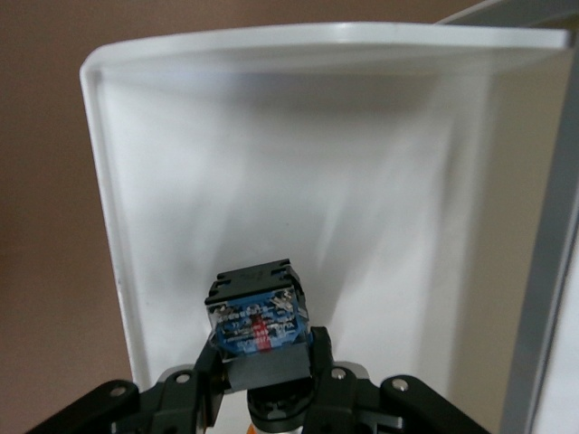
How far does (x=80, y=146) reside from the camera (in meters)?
0.32

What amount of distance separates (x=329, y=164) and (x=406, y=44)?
69 millimetres

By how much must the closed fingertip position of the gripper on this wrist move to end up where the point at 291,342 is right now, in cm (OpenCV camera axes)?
(1.1, -1.5, -3.7)

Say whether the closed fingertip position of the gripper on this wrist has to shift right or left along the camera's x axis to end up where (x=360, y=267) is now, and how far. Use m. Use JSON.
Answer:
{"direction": "right", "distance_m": 0.044}

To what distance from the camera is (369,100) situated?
0.477ft

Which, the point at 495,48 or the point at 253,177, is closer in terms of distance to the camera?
the point at 495,48

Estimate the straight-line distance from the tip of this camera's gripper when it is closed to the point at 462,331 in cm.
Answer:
9.4

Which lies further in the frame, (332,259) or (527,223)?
(332,259)

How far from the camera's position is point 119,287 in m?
0.14

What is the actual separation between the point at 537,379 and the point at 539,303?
25 millimetres

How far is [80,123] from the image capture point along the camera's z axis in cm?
31.2

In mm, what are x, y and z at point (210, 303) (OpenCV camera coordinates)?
(-29, 30, 124)

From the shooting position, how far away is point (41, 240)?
331mm

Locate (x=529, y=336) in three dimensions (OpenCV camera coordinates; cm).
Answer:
(7.9, 3.9, 11.5)

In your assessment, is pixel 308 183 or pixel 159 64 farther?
pixel 308 183

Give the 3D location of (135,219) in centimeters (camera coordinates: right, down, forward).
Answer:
(-6.1, 0.0, 13.7)

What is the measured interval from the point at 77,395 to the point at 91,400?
14.18 inches

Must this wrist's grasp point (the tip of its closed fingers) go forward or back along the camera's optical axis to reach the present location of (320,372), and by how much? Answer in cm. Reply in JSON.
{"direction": "back", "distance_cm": 4.3}

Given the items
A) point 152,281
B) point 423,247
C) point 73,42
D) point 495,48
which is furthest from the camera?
point 73,42

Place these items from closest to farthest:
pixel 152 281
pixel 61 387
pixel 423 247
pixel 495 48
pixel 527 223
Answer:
pixel 495 48 < pixel 527 223 < pixel 152 281 < pixel 423 247 < pixel 61 387

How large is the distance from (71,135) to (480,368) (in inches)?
13.93

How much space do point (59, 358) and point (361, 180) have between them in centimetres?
38.4

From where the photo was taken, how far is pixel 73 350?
0.37 meters

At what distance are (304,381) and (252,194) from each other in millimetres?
77

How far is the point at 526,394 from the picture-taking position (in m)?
0.12

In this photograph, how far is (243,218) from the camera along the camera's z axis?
0.480ft

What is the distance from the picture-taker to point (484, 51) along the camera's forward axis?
96 millimetres
